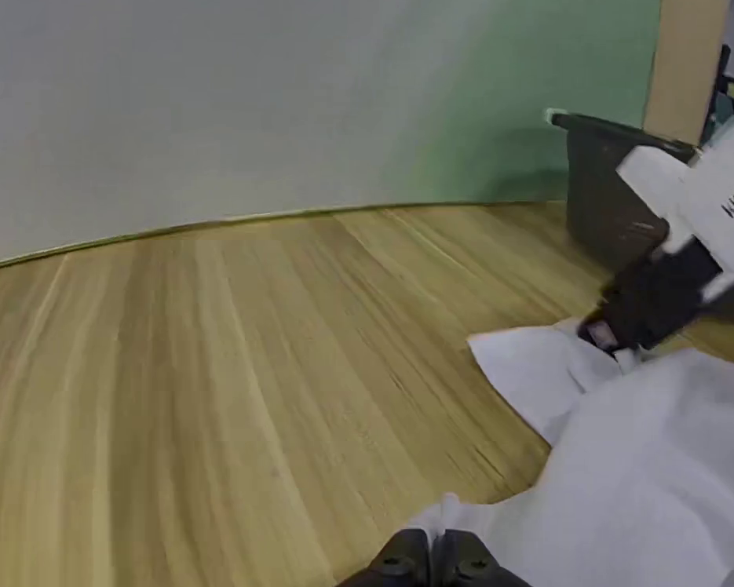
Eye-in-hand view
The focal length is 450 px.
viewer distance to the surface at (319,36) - 43.9cm
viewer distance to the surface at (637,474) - 17.5cm
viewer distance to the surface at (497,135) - 57.9cm
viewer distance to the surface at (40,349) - 27.3cm
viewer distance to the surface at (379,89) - 49.2cm
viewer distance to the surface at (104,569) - 14.2cm
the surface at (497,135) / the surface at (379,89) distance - 18.7cm
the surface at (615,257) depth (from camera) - 41.6cm
